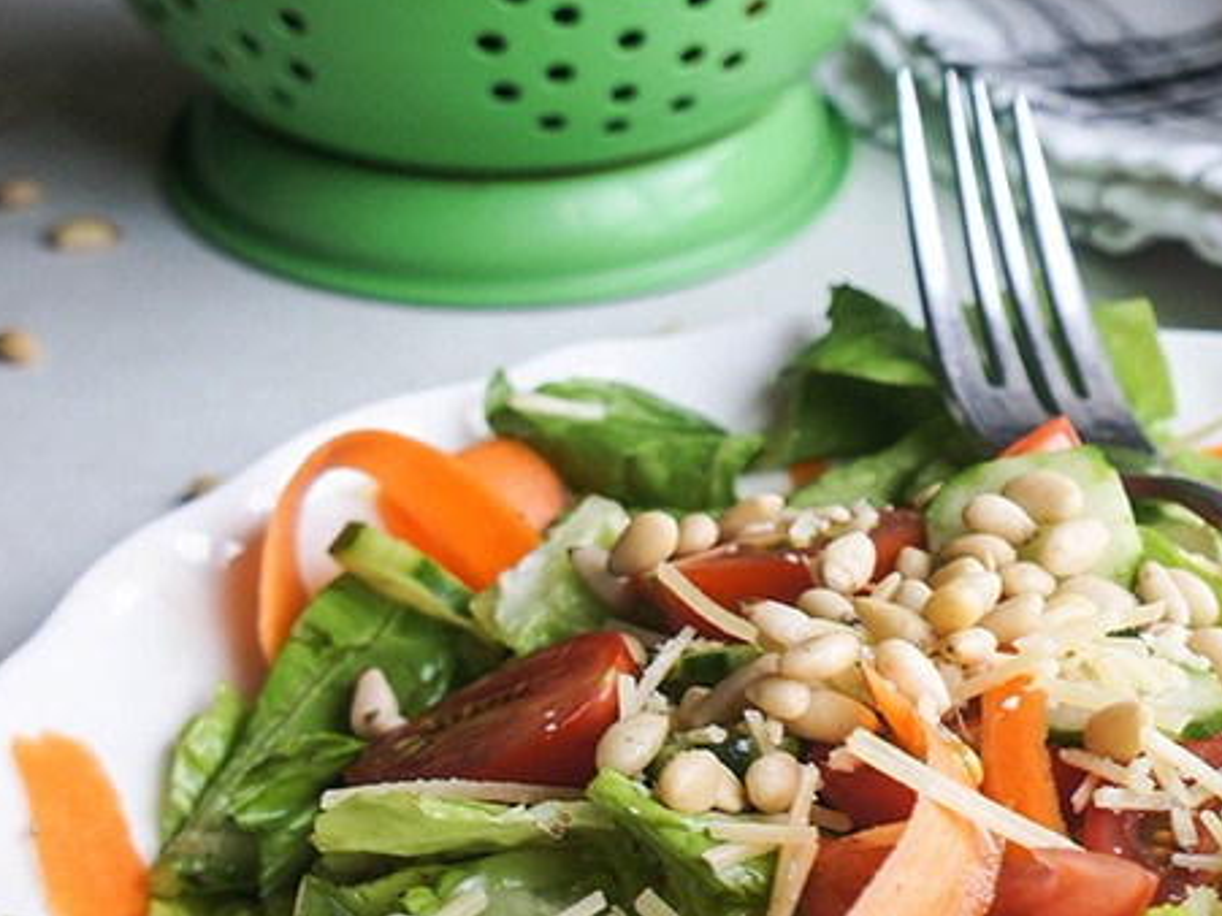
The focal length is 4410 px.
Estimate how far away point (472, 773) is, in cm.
52.7
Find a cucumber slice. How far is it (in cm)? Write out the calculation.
Pixel: (1060, 462)
Endpoints: (938, 491), (1133, 518)
Span in the image = √((1133 − 938)² + (518 − 491)²) = 197 px
True span ≈ 2.5 cm
Distance = focal length × true span / span in the image = 4410 × 2.5 / 197 = 56.0 cm
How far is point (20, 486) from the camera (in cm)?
65.5
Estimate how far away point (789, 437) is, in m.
0.632
